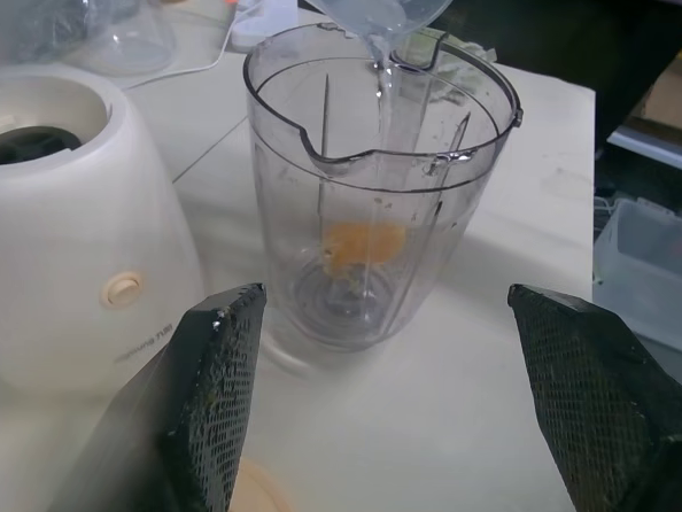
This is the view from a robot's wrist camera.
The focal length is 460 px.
What distance separates point 415,67 from the camera? I need it in centimeters.
Answer: 25.1 cm
Tell me the distance between point 413,110 and the orange segment seen at 358,245. I need it in centimeters.
Answer: 10.0 cm
What's the depth to the orange segment seen at 358,245? I need it in centimeters.
Answer: 21.4 cm
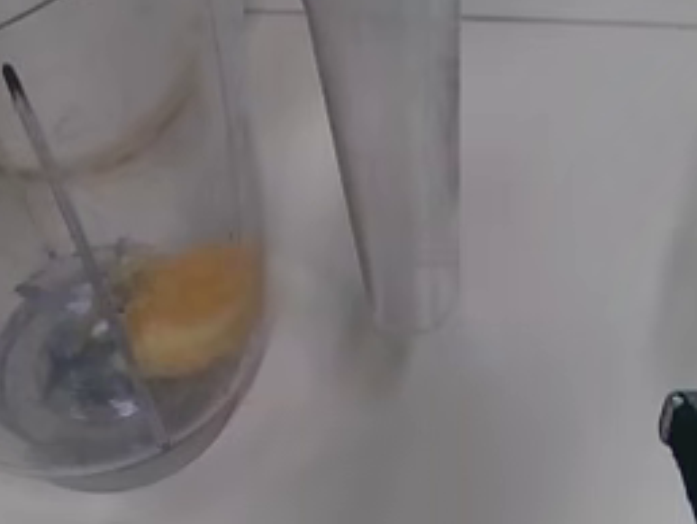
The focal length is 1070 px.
What distance separates the orange segments seen at 185,303 from the camera? I need it in centimeters.
Answer: 25.6 cm
Tell me the distance between point 166,347 and point 444,90. I need it in centimeters.
Answer: 9.5 cm
What's the depth to point 652,325? I need it in centimeters.
Answer: 30.9 cm
